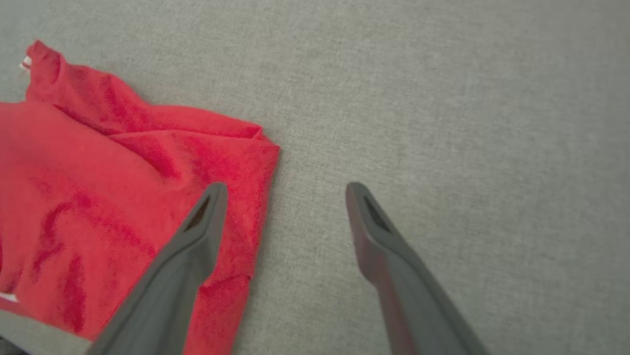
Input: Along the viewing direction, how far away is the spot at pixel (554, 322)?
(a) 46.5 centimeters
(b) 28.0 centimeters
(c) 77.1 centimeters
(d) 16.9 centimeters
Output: d
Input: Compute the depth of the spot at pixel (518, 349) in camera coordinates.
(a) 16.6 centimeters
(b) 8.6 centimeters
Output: a
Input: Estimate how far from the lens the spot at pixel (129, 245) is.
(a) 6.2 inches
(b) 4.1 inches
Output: a
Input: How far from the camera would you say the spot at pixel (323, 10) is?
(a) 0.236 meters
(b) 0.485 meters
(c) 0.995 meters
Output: a
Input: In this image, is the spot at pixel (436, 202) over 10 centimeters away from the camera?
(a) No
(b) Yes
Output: b
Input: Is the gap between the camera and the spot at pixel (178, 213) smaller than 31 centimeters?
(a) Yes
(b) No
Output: a
